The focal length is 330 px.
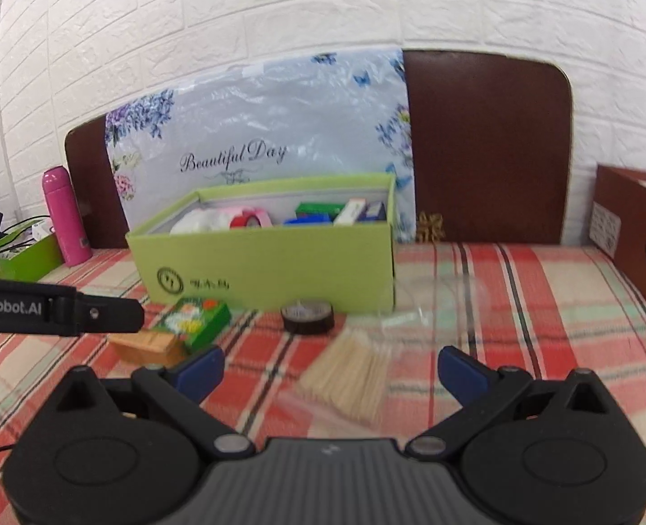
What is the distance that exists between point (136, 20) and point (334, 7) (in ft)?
1.099

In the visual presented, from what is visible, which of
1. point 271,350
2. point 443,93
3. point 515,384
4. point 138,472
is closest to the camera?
point 138,472

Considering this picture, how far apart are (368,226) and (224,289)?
15.6 centimetres

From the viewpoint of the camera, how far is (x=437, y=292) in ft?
1.028

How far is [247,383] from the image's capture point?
0.243 m

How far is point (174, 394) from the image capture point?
7.3 cm

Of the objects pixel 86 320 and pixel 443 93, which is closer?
pixel 86 320

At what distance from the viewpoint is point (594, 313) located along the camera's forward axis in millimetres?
239

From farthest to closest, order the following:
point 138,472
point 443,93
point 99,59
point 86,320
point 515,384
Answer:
point 99,59 > point 443,93 > point 86,320 > point 515,384 > point 138,472

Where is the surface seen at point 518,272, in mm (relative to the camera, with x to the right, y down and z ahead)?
(208, 10, 316)

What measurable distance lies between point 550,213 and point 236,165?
425 mm

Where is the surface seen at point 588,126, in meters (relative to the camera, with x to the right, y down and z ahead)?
(0.349, -0.181, 0.312)

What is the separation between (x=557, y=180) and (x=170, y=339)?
461mm

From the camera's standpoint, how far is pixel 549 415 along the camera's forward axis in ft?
0.185

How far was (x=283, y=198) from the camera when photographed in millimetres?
426

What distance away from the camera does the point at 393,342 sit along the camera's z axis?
26.7 centimetres

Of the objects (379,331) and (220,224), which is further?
(220,224)

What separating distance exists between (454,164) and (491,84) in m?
0.112

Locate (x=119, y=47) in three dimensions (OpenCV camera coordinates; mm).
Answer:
(-349, -367, 404)

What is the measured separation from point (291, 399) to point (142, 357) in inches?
5.60

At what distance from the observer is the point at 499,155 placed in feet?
1.141

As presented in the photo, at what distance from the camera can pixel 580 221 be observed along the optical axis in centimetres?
37.1

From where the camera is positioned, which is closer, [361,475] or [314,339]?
[361,475]
